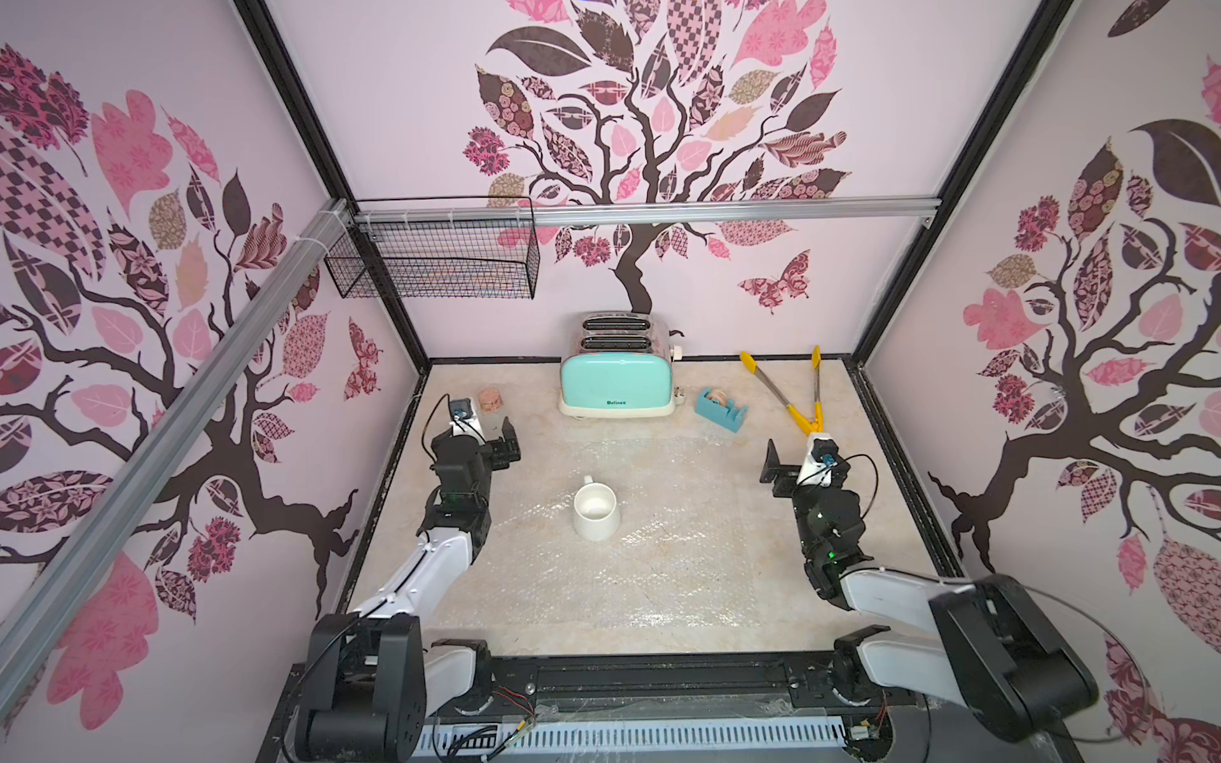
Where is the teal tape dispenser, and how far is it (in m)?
(715, 406), 1.072 m
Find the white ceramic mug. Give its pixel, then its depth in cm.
(596, 515), 84.9 cm
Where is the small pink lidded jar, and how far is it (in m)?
(491, 401), 1.002 m
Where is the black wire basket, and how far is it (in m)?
(421, 240), 0.938 m
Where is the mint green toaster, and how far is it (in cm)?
(619, 364), 98.3 cm
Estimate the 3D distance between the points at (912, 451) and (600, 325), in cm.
80.1
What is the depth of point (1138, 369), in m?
0.606
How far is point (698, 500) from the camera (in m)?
0.975
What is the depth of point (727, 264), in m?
1.077
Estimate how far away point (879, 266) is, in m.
1.097
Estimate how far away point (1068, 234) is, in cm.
69.9
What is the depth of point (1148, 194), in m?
0.593
